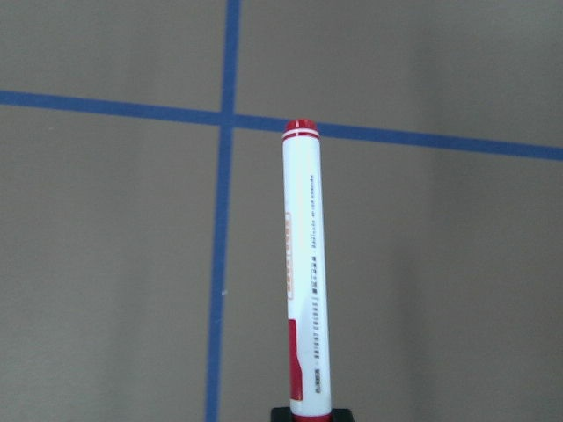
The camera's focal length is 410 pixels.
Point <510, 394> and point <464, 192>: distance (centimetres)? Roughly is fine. roughly 16 centimetres
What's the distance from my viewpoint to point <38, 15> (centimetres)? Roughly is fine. 29 centimetres or so.
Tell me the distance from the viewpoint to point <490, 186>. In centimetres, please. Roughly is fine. I'd say 31 centimetres.
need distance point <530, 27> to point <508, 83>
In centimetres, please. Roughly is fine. Approximately 4 centimetres.
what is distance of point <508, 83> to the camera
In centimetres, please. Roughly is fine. About 30 centimetres.
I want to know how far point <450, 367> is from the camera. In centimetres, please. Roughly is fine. Roughly 31 centimetres.
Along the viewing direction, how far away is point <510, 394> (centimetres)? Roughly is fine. That's 32 centimetres.
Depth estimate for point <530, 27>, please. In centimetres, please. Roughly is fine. Its depth is about 30 centimetres.
